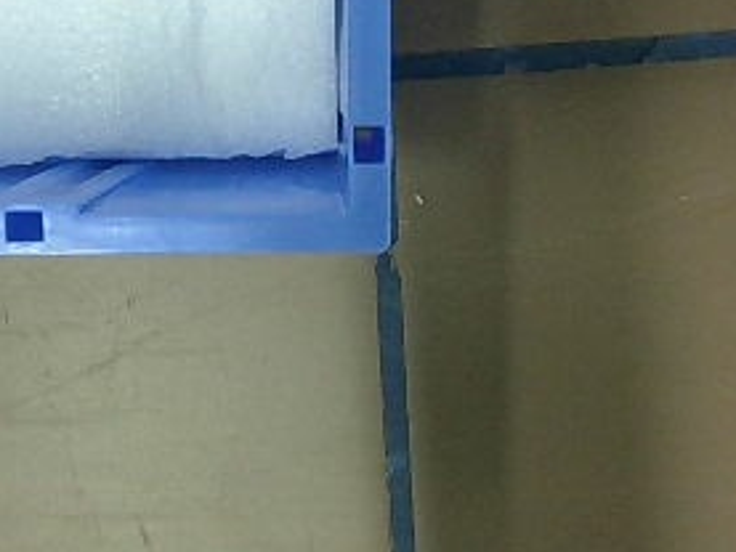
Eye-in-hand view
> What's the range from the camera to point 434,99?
Somewhere near 0.47 m.
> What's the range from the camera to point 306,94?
Somewhere near 0.44 m.
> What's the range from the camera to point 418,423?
Somewhere near 0.49 m.
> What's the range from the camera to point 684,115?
Somewhere near 0.48 m.
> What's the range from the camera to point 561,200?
Somewhere near 0.48 m.
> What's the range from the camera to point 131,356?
Somewhere near 0.49 m.
